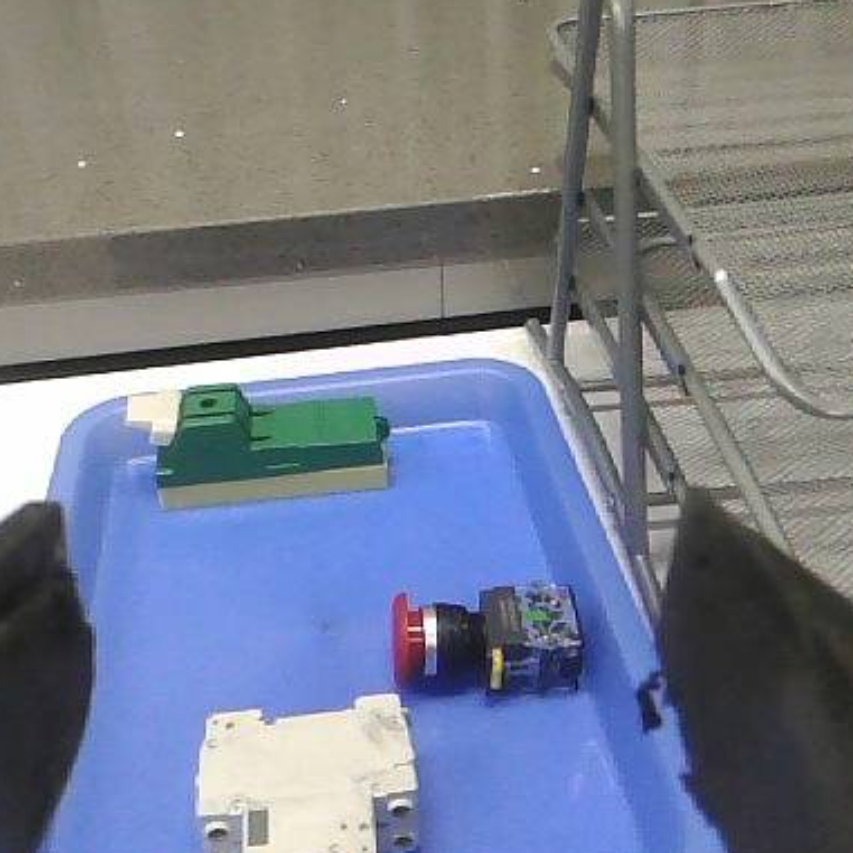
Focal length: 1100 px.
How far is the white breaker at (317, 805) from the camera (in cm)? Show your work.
Physical span ≈ 7.4 cm
Edge pixels: (200, 819), (418, 793)
Span in the image = √((418 - 200)² + (819 - 793)²) = 220 px
Depth = focal length × physical span / span in the image = 1100 × 7.4 / 220 = 37.0 cm
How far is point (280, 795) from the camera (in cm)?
37.9
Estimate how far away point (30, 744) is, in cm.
9.4
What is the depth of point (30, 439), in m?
0.625
